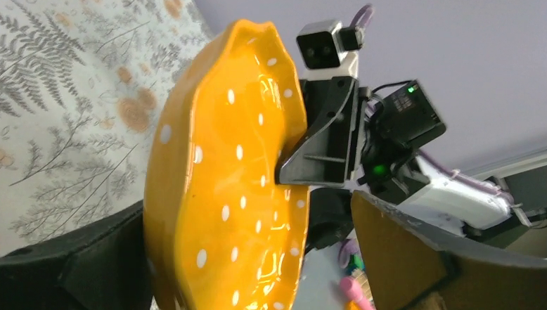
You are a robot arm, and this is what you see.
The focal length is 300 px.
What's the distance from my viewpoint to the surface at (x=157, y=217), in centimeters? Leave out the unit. 9
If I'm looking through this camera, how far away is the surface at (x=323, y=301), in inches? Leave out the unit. 25
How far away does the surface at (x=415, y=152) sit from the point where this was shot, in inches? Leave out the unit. 14
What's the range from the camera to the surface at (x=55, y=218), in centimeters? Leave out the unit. 24
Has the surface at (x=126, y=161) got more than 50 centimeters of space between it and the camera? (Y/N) N.
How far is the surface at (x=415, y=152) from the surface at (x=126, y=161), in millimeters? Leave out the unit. 333
